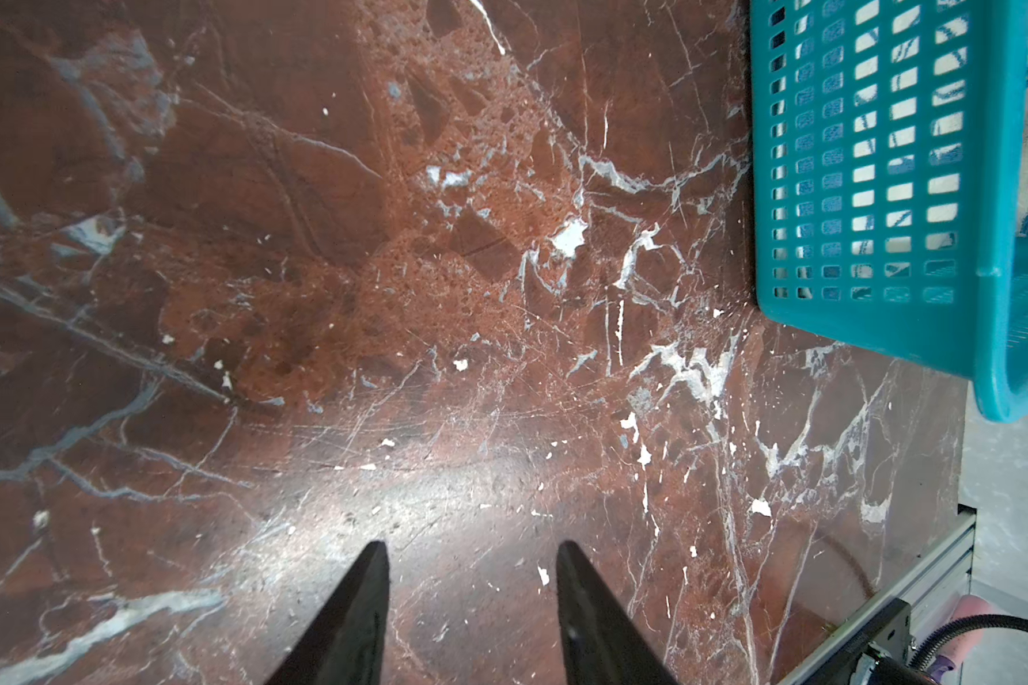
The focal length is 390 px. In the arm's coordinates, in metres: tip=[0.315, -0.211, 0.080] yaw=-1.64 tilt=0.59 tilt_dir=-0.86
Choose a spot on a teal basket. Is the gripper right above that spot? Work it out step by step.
Teal basket: pixel (879, 179)
Where the gripper would land: (392, 467)
Gap right in the image ≈ 0.219 m
Gap up in the image ≈ 0.117 m
Image right, in the arm's axes = (cos(yaw), sin(yaw)) = (cos(-1.64), sin(-1.64)) = (-0.069, -0.998)
Image up, in the arm's axes = (-sin(yaw), cos(yaw)) = (0.998, -0.069)
Move = gap right × image right + gap up × image up = 0.219 × (-0.069, -0.998) + 0.117 × (0.998, -0.069) = (0.102, -0.227) m
New position = tip + move = (0.315, -0.211) + (0.102, -0.227) = (0.417, -0.438) m
Length of the move = √(0.102² + (-0.227)²) = 0.249 m
Lined up (within 0.02 m)? 0.249 ≥ 0.02, so no
